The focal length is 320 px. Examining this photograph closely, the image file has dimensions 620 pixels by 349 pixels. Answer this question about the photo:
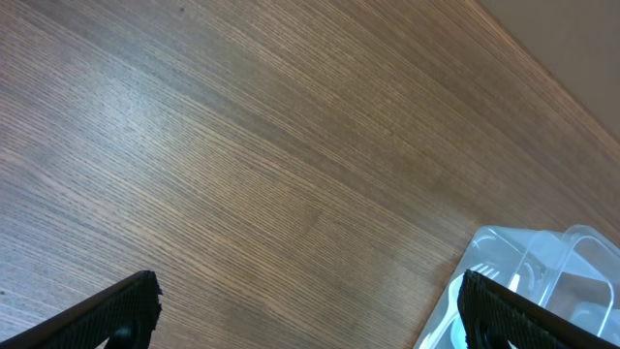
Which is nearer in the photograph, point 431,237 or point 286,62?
point 286,62

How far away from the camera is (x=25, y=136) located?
8.93 inches

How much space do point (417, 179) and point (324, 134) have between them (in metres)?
0.106

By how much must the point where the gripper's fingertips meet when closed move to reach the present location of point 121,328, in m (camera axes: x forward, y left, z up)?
(-0.017, 0.047, -0.005)

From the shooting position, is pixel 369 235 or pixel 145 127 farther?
pixel 369 235

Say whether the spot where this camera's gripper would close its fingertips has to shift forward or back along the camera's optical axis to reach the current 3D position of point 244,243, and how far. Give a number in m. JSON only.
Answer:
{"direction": "forward", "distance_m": 0.173}

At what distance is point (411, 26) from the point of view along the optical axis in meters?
0.314

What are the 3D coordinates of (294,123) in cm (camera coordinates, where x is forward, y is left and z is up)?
(28.1, 1.5, 4.6)

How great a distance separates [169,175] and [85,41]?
0.119 meters

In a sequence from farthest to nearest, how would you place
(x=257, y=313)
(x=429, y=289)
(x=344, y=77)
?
(x=429, y=289)
(x=344, y=77)
(x=257, y=313)

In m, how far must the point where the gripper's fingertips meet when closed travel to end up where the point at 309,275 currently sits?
0.196

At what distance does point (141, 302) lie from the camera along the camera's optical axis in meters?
0.086

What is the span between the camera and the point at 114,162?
0.795ft

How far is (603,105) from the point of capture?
368 mm

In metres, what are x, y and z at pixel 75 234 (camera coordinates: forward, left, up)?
(0.234, 0.178, -0.044)

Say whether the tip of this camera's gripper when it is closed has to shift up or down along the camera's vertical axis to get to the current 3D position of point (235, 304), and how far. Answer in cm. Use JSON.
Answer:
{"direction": "down", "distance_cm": 7.6}

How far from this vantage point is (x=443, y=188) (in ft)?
1.055

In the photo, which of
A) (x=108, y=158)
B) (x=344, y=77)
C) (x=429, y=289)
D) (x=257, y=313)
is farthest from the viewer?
(x=429, y=289)

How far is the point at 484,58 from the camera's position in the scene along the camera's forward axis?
1.108ft

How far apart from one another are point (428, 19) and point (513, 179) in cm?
19.7

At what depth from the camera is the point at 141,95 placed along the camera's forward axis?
248 millimetres

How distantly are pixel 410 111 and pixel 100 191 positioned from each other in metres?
0.281

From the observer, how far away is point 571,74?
13.97 inches

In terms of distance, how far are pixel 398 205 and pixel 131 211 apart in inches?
9.25

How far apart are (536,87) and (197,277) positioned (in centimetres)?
40.9

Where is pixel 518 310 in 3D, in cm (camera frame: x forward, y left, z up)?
(6.9, -4.6, -3.0)

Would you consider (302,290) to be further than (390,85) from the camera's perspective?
No
